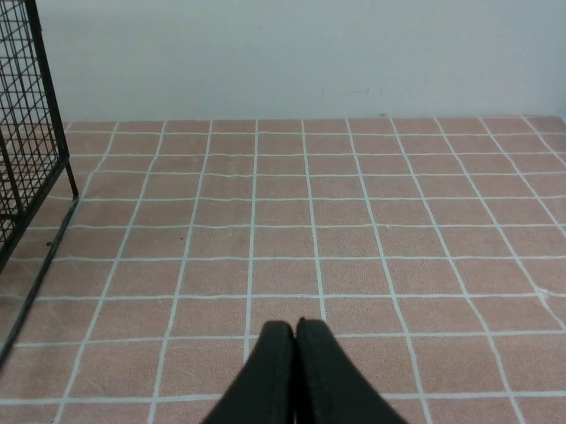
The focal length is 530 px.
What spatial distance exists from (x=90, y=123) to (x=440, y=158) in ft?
1.19

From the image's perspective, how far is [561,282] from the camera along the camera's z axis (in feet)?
1.24

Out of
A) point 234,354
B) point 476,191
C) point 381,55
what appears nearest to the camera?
point 234,354

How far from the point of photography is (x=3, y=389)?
294 mm

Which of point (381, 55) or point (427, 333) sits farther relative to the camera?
point (381, 55)

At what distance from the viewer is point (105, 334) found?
1.077 feet

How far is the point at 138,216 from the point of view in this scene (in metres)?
0.43

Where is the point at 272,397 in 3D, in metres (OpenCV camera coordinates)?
(-0.002, 0.029, 0.082)

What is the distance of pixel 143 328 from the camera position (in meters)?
0.33

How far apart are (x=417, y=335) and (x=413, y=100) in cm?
32.8

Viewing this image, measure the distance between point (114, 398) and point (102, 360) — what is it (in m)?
0.03

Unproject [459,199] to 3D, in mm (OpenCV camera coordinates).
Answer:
(152, -10, 464)

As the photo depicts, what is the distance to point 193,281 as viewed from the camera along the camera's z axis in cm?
37.0

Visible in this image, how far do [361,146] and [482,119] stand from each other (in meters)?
0.16

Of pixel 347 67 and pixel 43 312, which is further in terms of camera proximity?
pixel 347 67

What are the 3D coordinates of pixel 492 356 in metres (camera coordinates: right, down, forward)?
(0.126, 0.087, 0.322)

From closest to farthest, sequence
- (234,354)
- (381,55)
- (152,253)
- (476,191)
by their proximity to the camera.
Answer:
(234,354) < (152,253) < (476,191) < (381,55)

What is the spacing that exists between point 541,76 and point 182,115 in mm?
387

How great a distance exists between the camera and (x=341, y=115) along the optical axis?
0.59 m

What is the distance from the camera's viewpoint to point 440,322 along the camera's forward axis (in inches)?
13.57

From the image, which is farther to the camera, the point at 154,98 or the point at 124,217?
the point at 154,98

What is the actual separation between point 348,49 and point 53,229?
1.090 feet

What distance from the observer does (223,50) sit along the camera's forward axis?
546 mm
